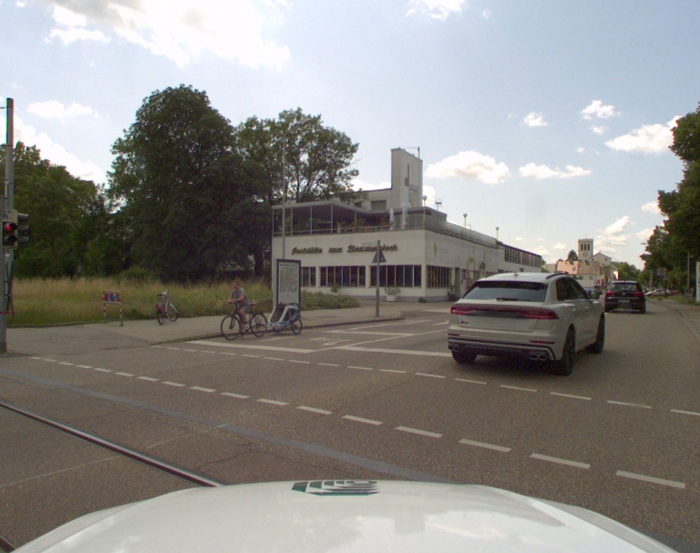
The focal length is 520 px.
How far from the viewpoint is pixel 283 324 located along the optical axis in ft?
51.9

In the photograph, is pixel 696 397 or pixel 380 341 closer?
pixel 696 397

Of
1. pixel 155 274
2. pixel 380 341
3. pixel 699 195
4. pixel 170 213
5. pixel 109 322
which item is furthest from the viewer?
pixel 155 274

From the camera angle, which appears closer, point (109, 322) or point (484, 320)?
point (484, 320)

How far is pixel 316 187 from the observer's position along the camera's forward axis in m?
57.4

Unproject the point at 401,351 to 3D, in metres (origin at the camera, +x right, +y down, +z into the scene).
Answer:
(1.08, 1.60, 11.31)

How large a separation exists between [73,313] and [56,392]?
11.6 meters

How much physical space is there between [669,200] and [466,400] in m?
29.3

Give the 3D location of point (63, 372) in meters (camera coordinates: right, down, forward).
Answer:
(-5.00, 1.65, 8.78)

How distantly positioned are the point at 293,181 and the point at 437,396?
51.4 m

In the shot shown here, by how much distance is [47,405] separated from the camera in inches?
251

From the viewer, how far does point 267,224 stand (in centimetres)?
4382

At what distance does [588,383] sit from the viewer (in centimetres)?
807

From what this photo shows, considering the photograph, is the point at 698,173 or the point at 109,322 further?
the point at 698,173

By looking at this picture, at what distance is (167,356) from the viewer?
10.9 meters

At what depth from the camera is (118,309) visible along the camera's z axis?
61.0 ft

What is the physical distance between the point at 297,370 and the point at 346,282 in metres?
29.5

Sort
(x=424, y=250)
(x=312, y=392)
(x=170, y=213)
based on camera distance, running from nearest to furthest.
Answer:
(x=312, y=392) → (x=424, y=250) → (x=170, y=213)

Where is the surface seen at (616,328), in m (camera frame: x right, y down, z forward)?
(8.40, 1.65, 16.93)

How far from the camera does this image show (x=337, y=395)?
6.98 m

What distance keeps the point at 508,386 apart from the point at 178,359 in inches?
254

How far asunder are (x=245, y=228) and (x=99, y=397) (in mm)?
38123

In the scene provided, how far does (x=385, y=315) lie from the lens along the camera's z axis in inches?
941
